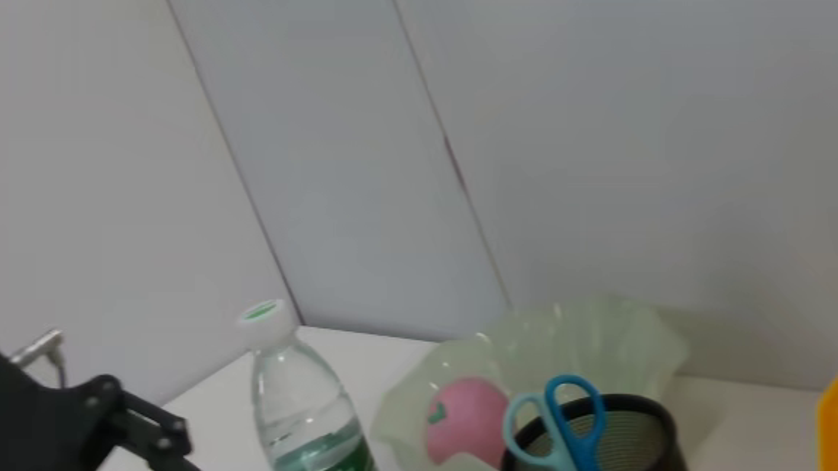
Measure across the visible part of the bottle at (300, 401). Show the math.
True size: about 5.6 cm
Edges: (255, 419), (343, 385)
Size in the image = sqrt((343 - 255)^2 + (419 - 385)^2) = 94 px
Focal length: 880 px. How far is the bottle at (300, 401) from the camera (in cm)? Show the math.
Depth = focal length * true size / size in the image = 880 * 5.6 / 94 = 52.4 cm
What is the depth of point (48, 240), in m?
0.920
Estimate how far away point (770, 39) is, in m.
0.491
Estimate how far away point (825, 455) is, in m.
0.340
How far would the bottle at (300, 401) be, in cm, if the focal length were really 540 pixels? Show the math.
Depth = focal length * true size / size in the image = 540 * 5.6 / 94 = 32.2 cm
